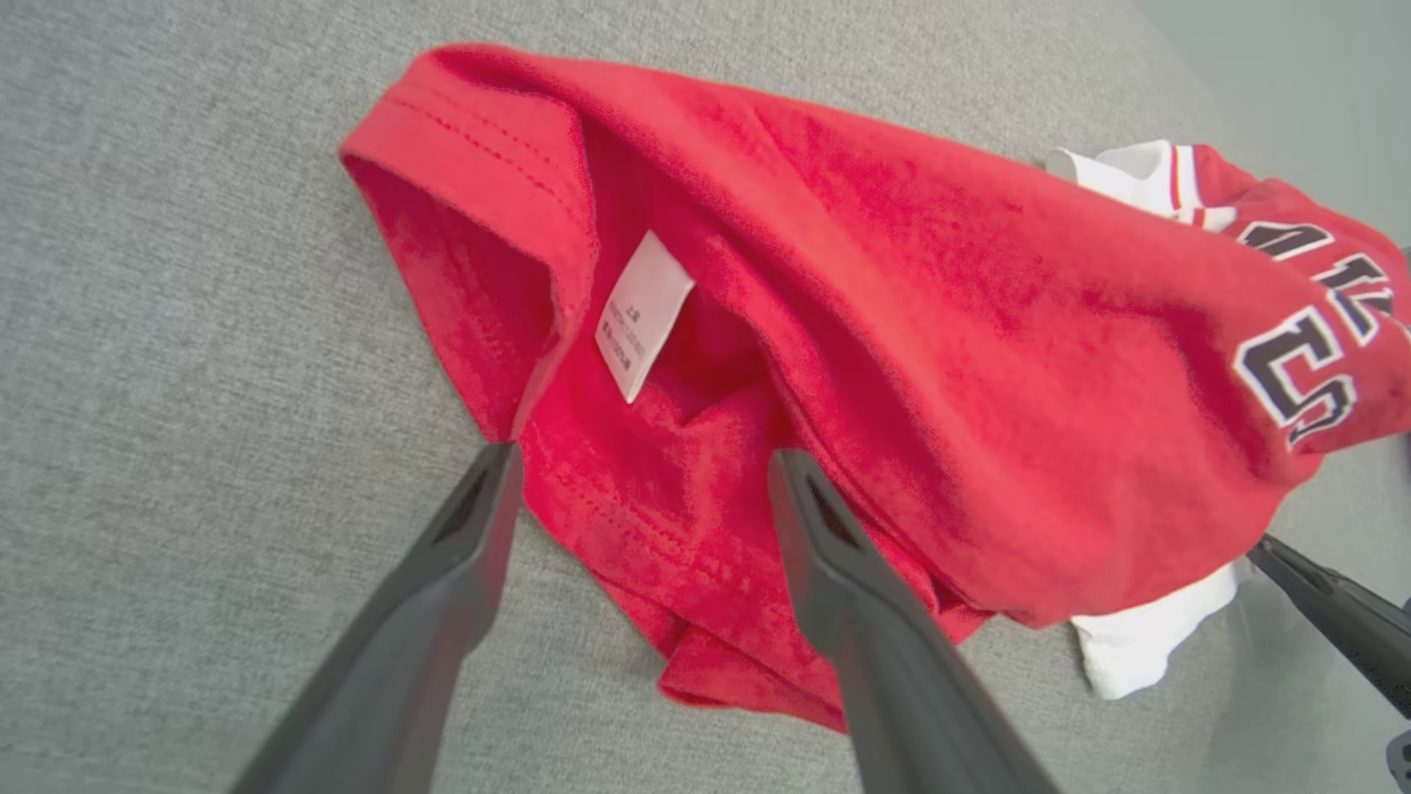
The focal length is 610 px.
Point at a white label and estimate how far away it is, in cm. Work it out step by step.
Pixel: (639, 316)
Endpoints: (610, 370), (671, 254)
Span in the image = √((671 − 610)² + (370 − 254)²) = 131 px
Real span ≈ 2.8 cm
Distance from the camera = focal length × real span ÷ span in the image = 610 × 2.8 ÷ 131 = 13.0 cm
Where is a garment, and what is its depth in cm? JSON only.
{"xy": [885, 316], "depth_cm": 11.7}
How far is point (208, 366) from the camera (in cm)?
12.1
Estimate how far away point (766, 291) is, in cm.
11.3
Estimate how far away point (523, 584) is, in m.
0.143
